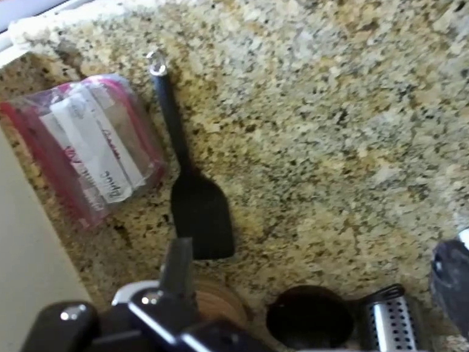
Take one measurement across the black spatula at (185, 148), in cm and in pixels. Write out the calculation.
Real span ≈ 33.7 cm
Endpoints: (163, 56), (212, 259)
Span in pixels = √((212 - 163)² + (259 - 56)²) = 209 px
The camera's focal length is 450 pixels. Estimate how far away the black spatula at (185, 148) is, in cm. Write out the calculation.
Distance = focal length × real span / span in pixels = 450 × 33.7 / 209 = 72.6 cm
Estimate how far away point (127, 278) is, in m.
0.837
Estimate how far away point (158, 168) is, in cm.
66.6
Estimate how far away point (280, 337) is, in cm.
84.0
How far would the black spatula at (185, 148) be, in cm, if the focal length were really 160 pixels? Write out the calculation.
Distance = focal length × real span / span in pixels = 160 × 33.7 / 209 = 25.8 cm
